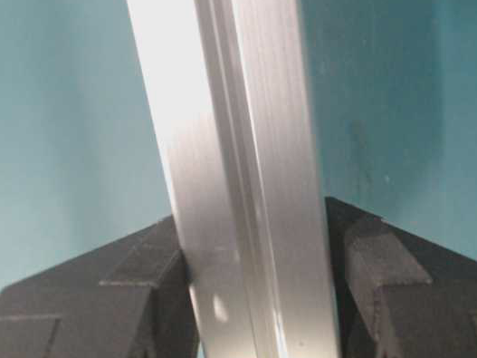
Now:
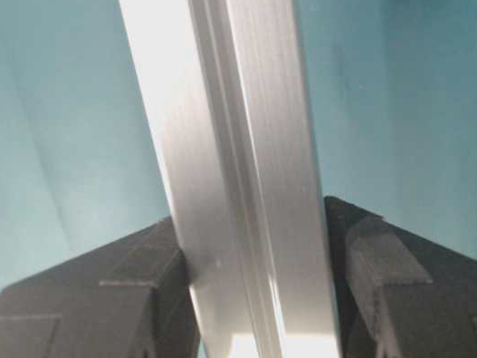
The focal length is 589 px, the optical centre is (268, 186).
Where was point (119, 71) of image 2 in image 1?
[48, 147]
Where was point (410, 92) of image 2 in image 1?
[453, 190]
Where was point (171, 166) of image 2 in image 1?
moved
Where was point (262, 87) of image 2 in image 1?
moved
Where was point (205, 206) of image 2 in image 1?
moved
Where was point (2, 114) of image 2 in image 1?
out of view
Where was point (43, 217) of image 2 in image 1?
out of view
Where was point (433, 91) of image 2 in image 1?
out of view
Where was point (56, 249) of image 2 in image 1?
out of view
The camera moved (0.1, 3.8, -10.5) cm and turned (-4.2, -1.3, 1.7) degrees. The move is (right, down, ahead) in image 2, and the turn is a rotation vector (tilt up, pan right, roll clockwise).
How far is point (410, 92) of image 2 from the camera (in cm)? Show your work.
Match in image 1: (453, 190)
Lens distortion: small
With the camera's turn undone = (453, 190) rotated by (4.2, 1.3, -1.7) degrees = (468, 141)
Parallax in x = 468 − 410 = 58 px
Pixels from centre = 468 − 268 = 200 px
Depth = (focal length × move right − pixels from centre × move ahead) ÷ parallax = (589 × 0.1 − 200 × (-10.5)) ÷ 58 = (58.9 − (-2100)) ÷ 58 = 2158.9 ÷ 58 = 37.2 cm
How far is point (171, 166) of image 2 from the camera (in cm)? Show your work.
Match in image 1: it moved, so can't triangulate
Depth by eye ≈ 11.6 cm
